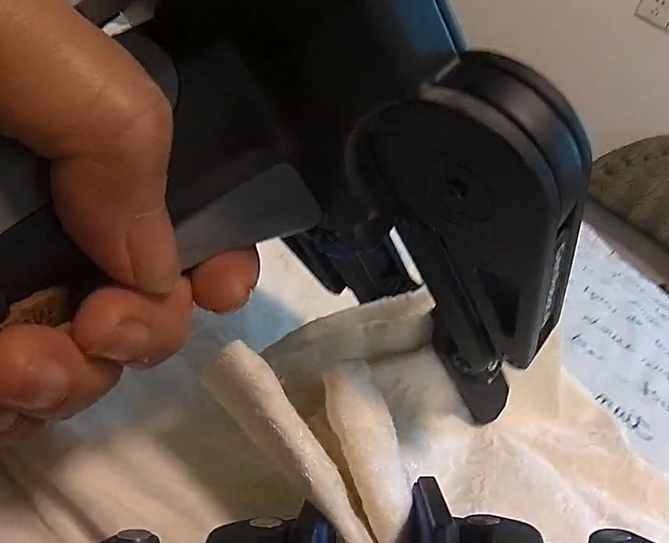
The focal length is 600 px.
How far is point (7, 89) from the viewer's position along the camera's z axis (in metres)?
0.100

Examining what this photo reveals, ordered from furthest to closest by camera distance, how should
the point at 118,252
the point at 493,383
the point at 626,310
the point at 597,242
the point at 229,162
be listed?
1. the point at 597,242
2. the point at 626,310
3. the point at 493,383
4. the point at 229,162
5. the point at 118,252

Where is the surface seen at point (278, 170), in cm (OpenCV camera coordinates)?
(-1.4, -2.6, 15.2)

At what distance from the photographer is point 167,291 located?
0.438ft

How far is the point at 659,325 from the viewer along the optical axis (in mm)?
559

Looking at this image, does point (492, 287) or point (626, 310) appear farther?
point (626, 310)

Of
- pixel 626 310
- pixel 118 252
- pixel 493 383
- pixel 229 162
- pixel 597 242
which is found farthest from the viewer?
pixel 597 242

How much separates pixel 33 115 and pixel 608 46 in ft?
5.197

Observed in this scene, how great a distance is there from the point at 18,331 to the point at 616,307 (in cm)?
54.2

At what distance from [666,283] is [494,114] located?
1413 mm

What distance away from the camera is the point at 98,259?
4.83 inches

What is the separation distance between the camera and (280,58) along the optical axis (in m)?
0.129

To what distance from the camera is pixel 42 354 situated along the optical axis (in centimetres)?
11.6

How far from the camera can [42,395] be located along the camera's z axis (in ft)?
0.381

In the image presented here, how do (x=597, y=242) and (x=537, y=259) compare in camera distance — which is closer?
(x=537, y=259)

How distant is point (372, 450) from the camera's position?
0.127 m

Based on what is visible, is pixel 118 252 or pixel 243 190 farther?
pixel 243 190

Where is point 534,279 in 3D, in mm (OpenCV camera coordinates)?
(50, 1, 143)

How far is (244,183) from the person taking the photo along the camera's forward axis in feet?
0.486

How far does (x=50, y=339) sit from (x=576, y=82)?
1566mm

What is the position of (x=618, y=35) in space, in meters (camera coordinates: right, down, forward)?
(0.715, -0.641, 1.353)

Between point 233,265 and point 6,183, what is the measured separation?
6.5cm

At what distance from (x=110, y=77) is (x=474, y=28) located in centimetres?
164.8
